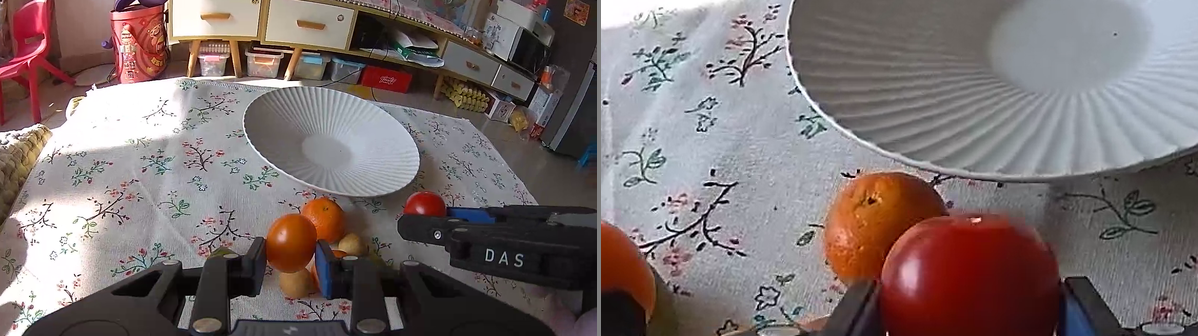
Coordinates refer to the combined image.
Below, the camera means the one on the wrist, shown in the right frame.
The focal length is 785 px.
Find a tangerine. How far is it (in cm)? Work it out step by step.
Location: (879, 206)
Edge pixels: (826, 265), (916, 177)
Apparent size = sqrt((916 - 826)^2 + (265 - 177)^2) = 126 px
Physical size ≈ 3.9 cm
Depth = focal length * physical size / apparent size = 785 * 3.9 / 126 = 24.3 cm
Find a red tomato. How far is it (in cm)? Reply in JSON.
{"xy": [971, 304], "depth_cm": 13.0}
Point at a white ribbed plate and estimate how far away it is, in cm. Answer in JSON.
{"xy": [1064, 20], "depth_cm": 32.5}
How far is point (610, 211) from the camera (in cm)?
30.3
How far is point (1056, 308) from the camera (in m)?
0.135
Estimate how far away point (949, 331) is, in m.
0.129
